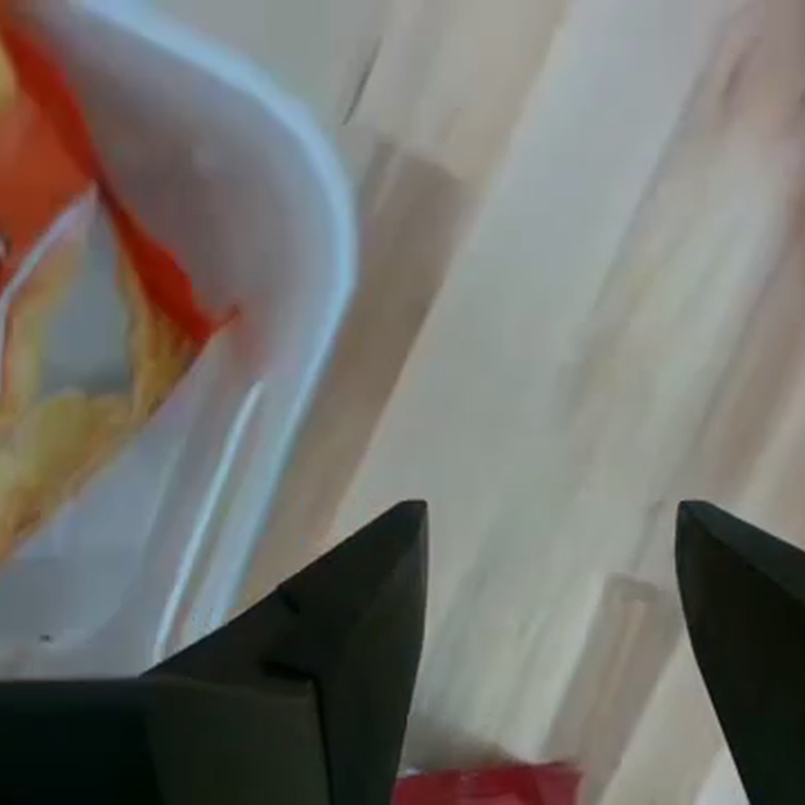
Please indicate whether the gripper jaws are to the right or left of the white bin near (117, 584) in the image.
Right
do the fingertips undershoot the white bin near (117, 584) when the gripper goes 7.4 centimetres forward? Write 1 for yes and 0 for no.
0
